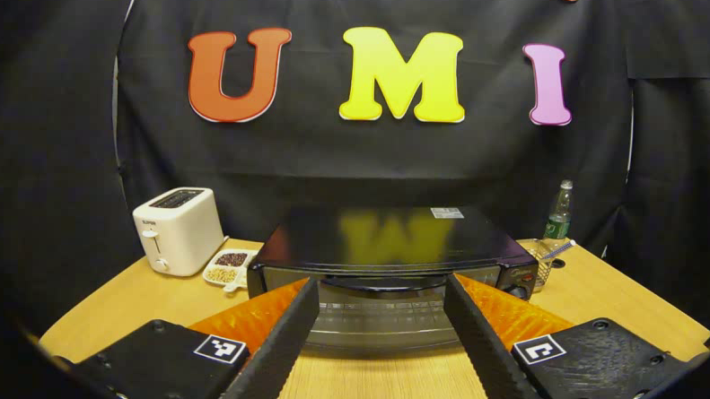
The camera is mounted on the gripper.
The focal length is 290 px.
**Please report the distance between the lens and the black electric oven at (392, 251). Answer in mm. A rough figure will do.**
approx. 297 mm

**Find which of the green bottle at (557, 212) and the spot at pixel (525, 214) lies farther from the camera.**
the spot at pixel (525, 214)

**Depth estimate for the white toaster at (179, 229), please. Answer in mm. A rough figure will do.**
approx. 450 mm

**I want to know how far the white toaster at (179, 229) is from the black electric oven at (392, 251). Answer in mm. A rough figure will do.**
approx. 388 mm

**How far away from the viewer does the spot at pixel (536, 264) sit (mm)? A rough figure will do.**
approx. 252 mm

